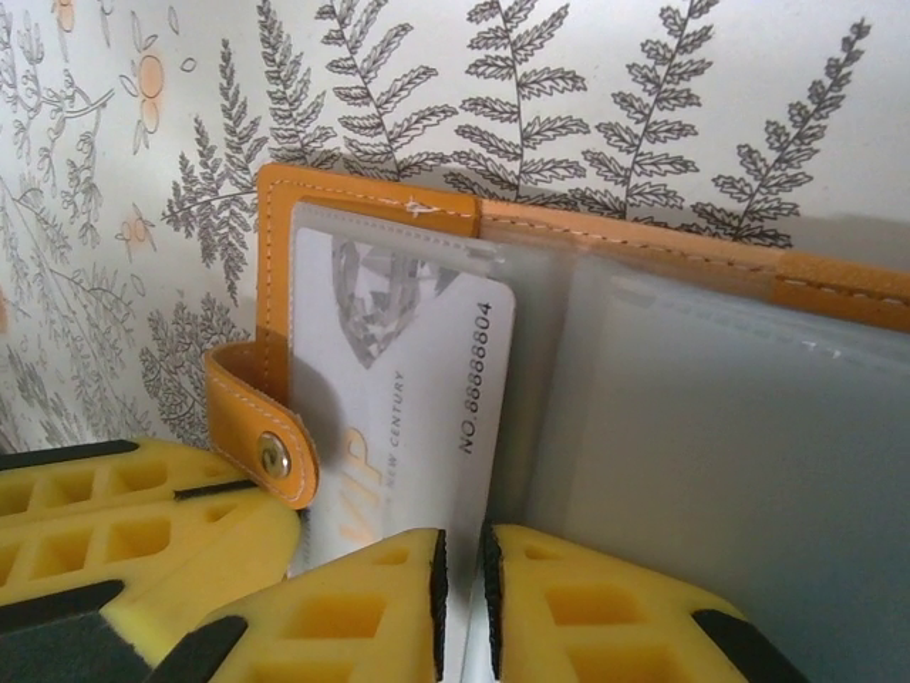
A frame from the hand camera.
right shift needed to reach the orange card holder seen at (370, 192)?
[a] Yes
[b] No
b
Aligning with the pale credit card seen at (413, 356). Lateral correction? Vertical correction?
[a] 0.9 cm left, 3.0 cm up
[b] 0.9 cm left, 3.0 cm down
a
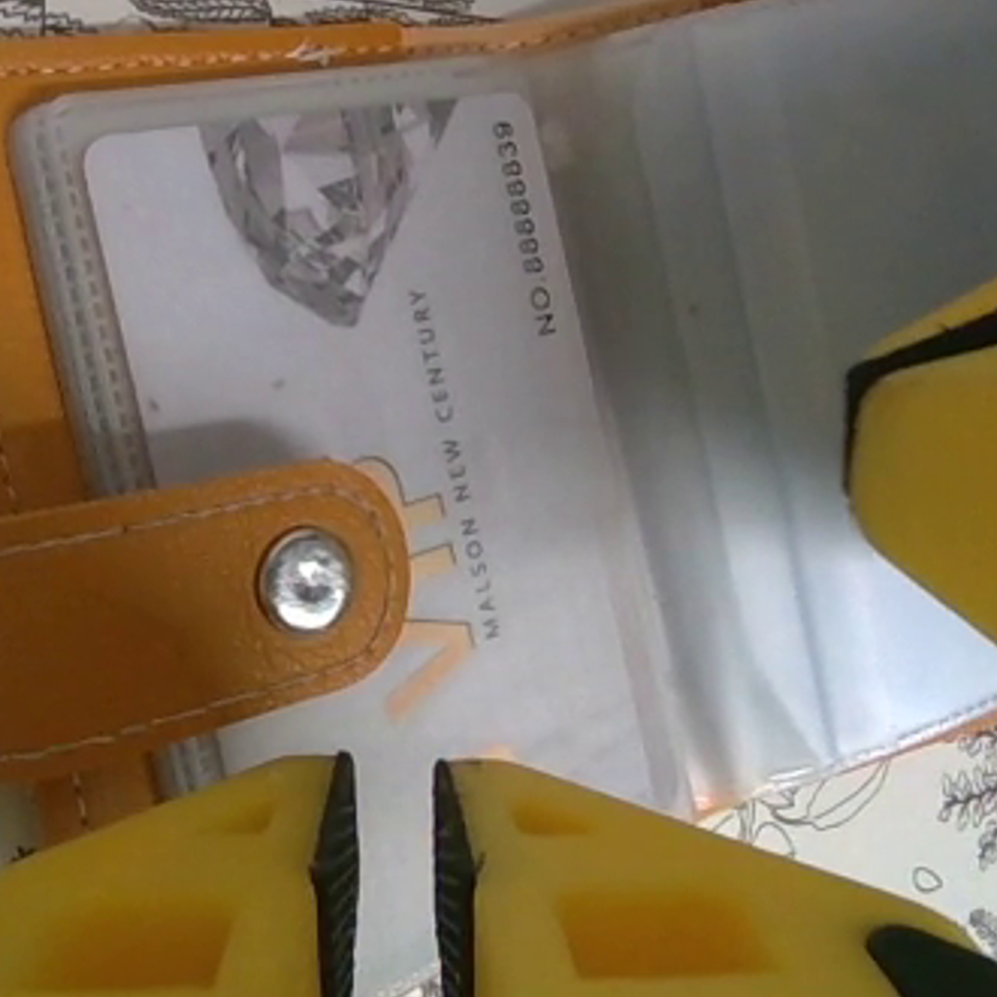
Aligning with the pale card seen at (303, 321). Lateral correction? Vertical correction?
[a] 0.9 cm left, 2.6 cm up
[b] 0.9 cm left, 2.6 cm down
a
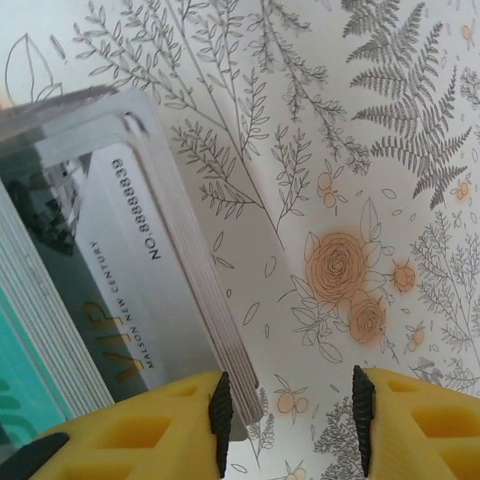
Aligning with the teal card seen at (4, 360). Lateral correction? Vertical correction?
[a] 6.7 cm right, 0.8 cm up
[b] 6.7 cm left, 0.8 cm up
b
